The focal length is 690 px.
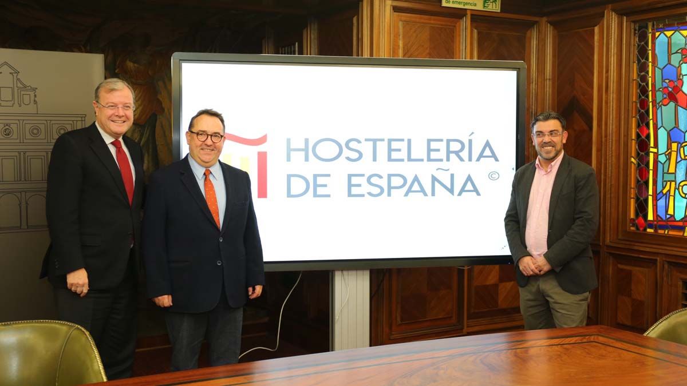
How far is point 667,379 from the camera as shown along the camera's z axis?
5.80 feet

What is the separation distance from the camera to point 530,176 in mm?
3695

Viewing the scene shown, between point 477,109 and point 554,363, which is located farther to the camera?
point 477,109

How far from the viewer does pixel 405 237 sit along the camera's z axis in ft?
12.5

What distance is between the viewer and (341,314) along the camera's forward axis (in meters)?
3.78

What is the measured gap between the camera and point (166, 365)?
4.66 meters

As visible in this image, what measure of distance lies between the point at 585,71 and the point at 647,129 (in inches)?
23.6

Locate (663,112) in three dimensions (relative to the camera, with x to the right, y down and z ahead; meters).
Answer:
(2.09, -0.53, 4.48)

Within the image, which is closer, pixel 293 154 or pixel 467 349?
pixel 467 349

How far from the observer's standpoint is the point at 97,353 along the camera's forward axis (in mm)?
2002

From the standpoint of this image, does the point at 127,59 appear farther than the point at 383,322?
Yes

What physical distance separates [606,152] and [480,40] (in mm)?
1177

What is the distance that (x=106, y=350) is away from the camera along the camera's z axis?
334cm

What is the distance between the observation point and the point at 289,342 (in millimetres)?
5328

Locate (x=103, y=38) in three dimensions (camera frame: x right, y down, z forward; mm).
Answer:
(-1890, -1221, 5395)

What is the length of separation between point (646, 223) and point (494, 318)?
1.28 m

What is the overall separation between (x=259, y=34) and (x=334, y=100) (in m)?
2.18

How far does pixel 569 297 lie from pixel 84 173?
2.48m

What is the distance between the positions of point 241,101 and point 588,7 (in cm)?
265

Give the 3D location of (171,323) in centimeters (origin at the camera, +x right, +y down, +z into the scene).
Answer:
(-76, 58, 303)

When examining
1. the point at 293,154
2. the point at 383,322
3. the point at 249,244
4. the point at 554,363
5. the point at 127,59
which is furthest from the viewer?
the point at 127,59

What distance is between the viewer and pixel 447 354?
77.4 inches

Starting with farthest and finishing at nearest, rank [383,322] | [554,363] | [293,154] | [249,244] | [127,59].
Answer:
[127,59] → [383,322] → [293,154] → [249,244] → [554,363]
